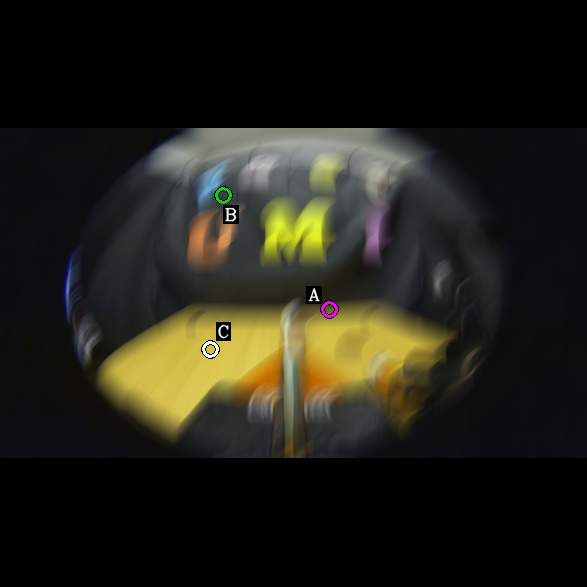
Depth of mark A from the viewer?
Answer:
76.5 cm
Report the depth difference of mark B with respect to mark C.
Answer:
24.1 cm
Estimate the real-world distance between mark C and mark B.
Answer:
92.5 cm
